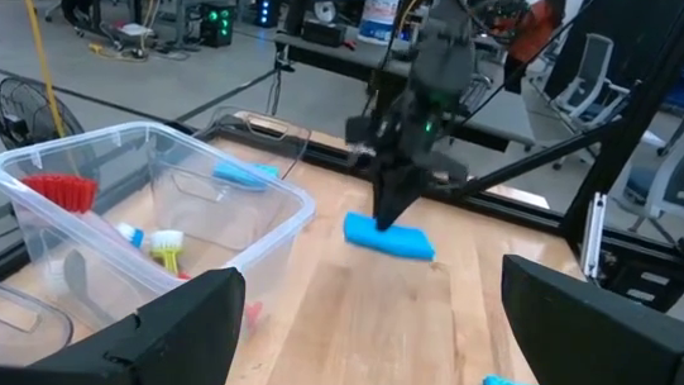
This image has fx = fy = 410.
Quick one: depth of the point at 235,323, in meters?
Around 0.098 metres.
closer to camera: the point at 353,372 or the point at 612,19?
The point at 353,372.
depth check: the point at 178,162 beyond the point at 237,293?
Yep.
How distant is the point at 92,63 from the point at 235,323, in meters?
Around 4.214 metres.
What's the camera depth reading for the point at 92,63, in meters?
Around 3.524 metres.
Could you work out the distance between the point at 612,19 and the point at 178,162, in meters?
Around 4.346 metres.
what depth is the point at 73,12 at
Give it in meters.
Around 4.318 metres.
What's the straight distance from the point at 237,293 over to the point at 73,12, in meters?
Around 5.464 metres.
